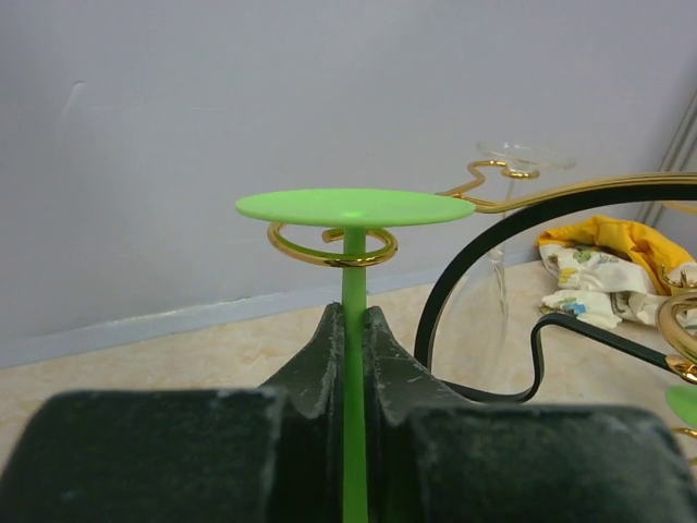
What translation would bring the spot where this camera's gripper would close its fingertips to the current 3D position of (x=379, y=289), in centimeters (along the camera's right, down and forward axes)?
(3.6, 2.0, 46.4)

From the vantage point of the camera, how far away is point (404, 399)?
0.07 meters

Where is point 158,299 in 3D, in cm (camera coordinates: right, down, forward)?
(-22.7, 4.3, 49.0)

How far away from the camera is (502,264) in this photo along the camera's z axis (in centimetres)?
70.0

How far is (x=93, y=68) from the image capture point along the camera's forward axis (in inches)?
14.16

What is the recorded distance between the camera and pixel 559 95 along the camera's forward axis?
611 mm

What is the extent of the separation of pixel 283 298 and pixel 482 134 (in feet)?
1.15

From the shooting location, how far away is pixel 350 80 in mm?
464

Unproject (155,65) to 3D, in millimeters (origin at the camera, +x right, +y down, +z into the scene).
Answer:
(-179, -176, 379)

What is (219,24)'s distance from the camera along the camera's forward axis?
0.39m

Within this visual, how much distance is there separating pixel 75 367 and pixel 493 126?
0.58 meters

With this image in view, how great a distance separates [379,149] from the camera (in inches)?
20.62

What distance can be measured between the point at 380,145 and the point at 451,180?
0.13 meters

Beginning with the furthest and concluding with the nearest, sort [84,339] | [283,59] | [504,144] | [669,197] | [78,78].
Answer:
[504,144]
[84,339]
[283,59]
[78,78]
[669,197]

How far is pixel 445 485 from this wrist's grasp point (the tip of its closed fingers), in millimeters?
111

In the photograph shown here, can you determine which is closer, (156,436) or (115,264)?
(156,436)

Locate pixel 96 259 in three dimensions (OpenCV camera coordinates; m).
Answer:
(-0.267, -0.002, 0.438)

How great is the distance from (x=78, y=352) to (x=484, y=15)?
58.9cm

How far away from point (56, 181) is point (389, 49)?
1.183ft

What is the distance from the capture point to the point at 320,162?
0.50 meters

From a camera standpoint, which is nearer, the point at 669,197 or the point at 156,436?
the point at 156,436

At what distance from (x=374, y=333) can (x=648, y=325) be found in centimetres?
59.8

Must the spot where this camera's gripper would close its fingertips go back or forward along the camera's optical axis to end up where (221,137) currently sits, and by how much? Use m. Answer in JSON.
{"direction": "forward", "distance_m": 0.285}

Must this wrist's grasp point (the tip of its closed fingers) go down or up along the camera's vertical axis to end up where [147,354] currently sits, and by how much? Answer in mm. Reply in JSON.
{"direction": "down", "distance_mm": 79}

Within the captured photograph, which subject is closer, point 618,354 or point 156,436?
point 156,436

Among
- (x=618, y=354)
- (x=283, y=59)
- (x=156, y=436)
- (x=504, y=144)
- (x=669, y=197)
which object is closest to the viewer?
(x=156, y=436)

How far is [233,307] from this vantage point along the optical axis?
0.53 metres
